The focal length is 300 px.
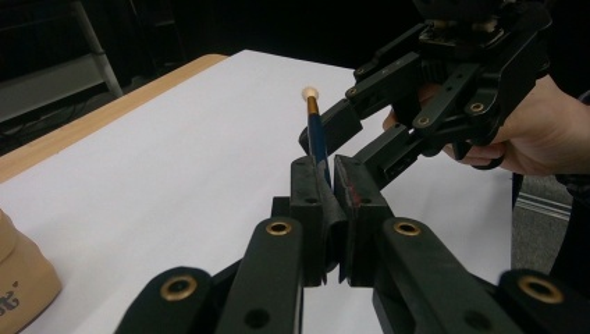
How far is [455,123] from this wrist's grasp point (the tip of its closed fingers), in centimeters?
7.9

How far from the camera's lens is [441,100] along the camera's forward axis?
0.15 m

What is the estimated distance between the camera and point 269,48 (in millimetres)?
1106

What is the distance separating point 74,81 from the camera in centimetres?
146.7

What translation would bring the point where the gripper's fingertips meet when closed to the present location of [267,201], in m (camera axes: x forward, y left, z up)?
(0.194, 0.038, -0.027)

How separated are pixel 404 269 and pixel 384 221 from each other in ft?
0.06

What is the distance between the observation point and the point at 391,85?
0.630 feet

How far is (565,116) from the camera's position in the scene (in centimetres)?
18.7

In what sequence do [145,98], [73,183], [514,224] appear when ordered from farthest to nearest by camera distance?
1. [514,224]
2. [145,98]
3. [73,183]

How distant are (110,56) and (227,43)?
1.06 m

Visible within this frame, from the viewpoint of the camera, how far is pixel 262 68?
21.97 inches

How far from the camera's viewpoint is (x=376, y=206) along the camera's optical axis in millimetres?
78

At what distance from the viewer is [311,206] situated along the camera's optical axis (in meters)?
0.08

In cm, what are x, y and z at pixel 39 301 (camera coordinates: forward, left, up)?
(21.8, 18.5, -9.7)

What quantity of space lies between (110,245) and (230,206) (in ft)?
0.36

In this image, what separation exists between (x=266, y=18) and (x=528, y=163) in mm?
1018

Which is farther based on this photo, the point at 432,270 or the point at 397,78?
the point at 397,78

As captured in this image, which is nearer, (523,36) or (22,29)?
(523,36)

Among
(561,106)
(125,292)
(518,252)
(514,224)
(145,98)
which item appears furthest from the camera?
(514,224)

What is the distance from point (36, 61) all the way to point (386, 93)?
5.838 ft

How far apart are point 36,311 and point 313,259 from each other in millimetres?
251

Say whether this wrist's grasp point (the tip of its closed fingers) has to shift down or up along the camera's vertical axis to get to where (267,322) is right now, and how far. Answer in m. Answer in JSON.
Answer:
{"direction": "down", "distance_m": 0.018}

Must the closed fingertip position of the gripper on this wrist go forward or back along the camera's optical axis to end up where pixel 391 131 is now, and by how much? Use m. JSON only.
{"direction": "forward", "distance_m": 0.038}

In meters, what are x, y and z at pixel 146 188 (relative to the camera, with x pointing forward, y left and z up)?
(0.325, 0.160, -0.023)

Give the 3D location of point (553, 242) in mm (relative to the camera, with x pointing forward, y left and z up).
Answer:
(1037, -892, -261)

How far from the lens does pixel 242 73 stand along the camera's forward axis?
1.792 feet

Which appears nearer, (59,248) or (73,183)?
(59,248)
